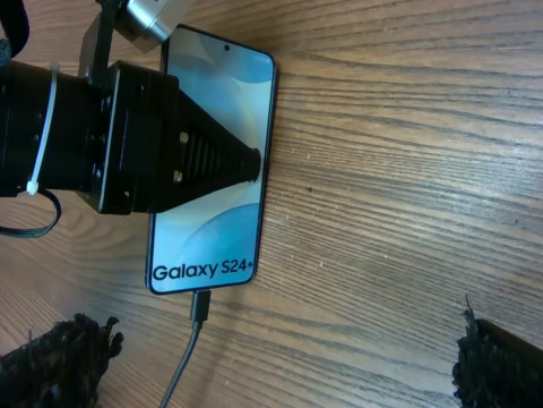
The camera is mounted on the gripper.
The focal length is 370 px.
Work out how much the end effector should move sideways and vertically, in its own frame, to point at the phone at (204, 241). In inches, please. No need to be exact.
Left: 2 in and down: 2 in.
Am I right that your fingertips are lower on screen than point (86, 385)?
No.
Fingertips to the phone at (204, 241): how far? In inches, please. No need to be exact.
6 in.
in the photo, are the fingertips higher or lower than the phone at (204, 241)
Lower.
